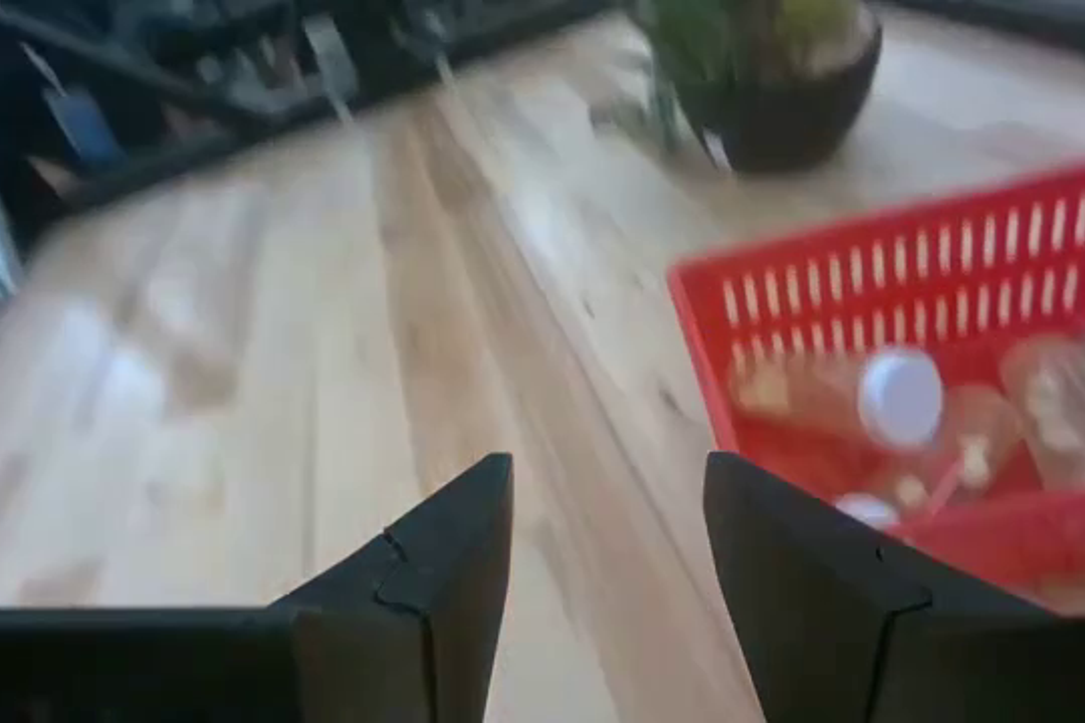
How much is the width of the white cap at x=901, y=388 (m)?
0.024 meters, roughly.
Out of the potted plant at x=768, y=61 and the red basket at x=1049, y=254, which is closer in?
That would be the red basket.
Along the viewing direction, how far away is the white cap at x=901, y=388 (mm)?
It's roughly 181 millimeters from the lens.
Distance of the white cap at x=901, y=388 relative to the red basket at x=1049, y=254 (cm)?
It comes to 8.9 centimeters.
